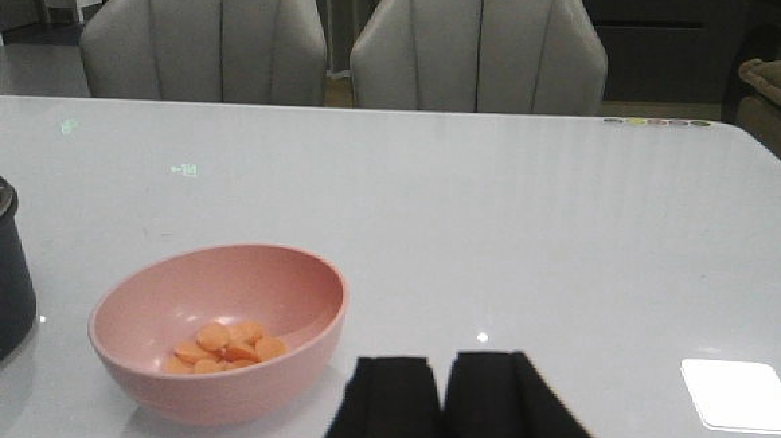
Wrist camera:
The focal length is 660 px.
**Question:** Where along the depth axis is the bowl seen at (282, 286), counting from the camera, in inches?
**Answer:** 16.6 inches.

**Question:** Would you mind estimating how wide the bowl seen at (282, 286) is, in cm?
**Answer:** 12.2 centimeters.

